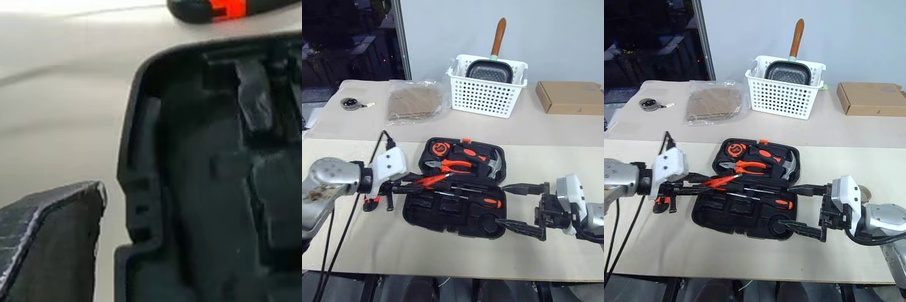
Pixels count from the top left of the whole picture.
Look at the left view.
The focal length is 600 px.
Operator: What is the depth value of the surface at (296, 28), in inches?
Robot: 15.0 in
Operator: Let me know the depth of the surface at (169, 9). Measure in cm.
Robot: 41.3 cm
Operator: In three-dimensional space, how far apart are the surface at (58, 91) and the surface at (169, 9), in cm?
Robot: 10.6 cm
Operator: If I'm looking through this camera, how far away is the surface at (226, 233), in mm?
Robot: 238 mm
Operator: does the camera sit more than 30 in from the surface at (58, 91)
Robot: No
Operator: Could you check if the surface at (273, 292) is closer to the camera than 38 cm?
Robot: Yes
